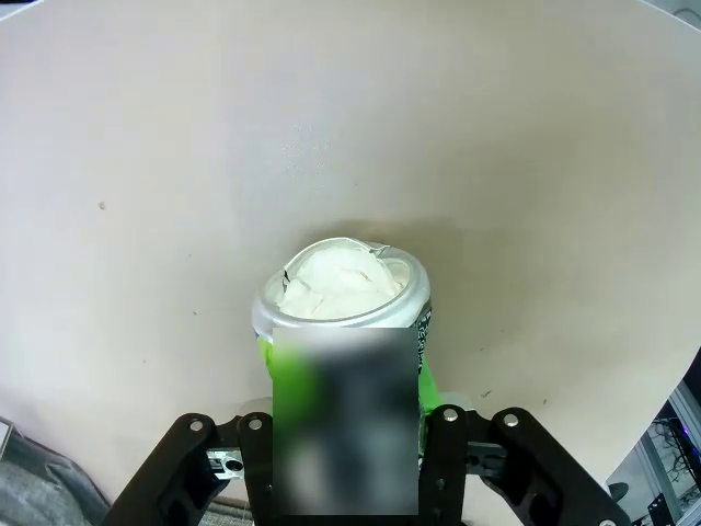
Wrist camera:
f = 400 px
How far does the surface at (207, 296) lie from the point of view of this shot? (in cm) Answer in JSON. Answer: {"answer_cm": 16.4}
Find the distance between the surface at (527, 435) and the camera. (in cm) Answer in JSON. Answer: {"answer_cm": 9.2}
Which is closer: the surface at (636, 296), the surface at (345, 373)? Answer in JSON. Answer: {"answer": "surface at (345, 373)"}
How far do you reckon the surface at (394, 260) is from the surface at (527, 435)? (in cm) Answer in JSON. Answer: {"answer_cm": 6.6}
